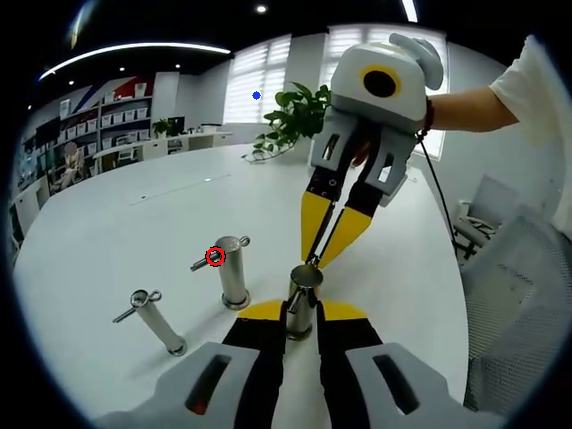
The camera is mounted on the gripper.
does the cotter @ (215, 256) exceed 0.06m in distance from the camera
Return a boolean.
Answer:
true
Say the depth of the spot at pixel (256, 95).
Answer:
2.96m
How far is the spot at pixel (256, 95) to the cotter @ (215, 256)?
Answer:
3.75m
